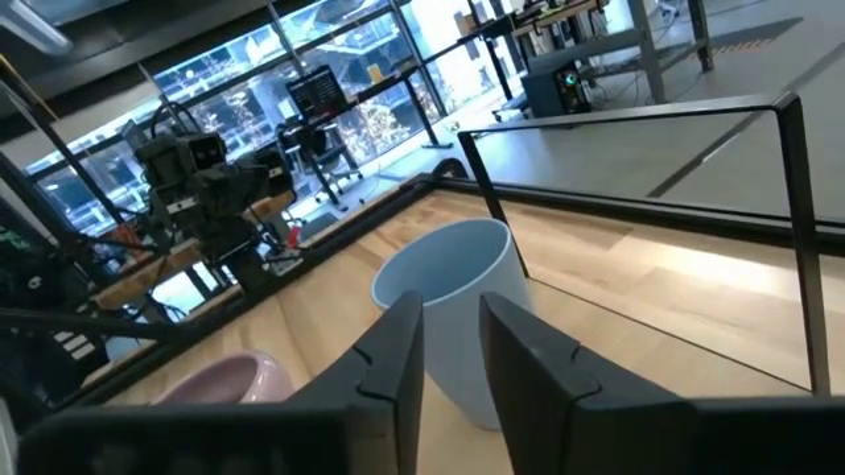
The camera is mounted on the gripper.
Q: After going 9.9 centimeters forward, am I still short of the blue cup @ (442, 329)? Yes or no?
A: no
Q: Based on the wrist camera, what up or down move of the end effector aligns it with the blue cup @ (442, 329)? Use cm.
A: down 5.5
